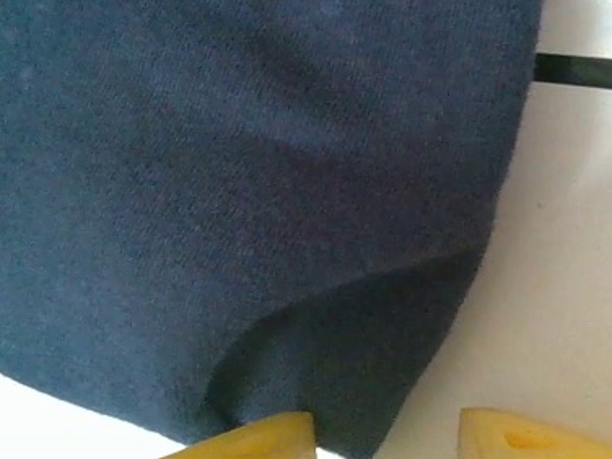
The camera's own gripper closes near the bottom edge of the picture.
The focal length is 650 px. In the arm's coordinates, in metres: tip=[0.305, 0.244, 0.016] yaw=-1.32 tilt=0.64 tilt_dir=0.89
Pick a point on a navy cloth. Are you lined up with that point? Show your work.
Navy cloth: pixel (194, 65)
Going straight down, the gripper lands at: (390, 441)
Offset right in the image ≈ -0.025 m
Offset up in the image ≈ 0.056 m
Image right, in the arm's axes = (cos(yaw), sin(yaw)) = (cos(-1.32), sin(-1.32)) = (0.248, -0.969)
Image up, in the arm's axes = (-sin(yaw), cos(yaw)) = (0.969, 0.248)
Move = offset right × image right + offset up × image up = -0.025 × (0.248, -0.969) + 0.056 × (0.969, 0.248) = (0.048, 0.038) m
Target = tip + move = (0.305, 0.244) + (0.048, 0.038) = (0.353, 0.282) m
Distance to move = √(0.048² + 0.038²) = 0.061 m
Lined up (within 0.02 m)? 0.061 ≥ 0.02, so no
